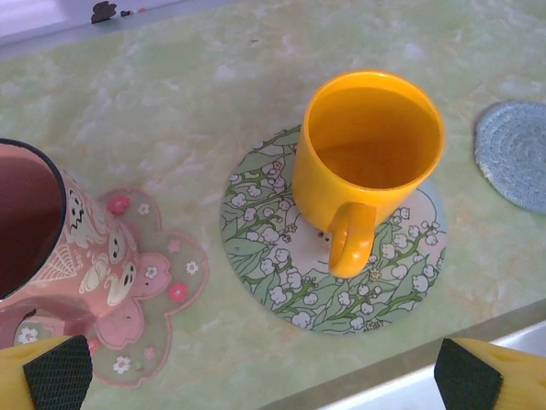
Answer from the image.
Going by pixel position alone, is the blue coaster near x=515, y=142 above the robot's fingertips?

Yes.

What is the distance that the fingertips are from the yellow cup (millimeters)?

About 228 mm straight-line.

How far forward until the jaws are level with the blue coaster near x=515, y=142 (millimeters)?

Around 238 mm forward.

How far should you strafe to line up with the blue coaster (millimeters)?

Probably 217 mm right.

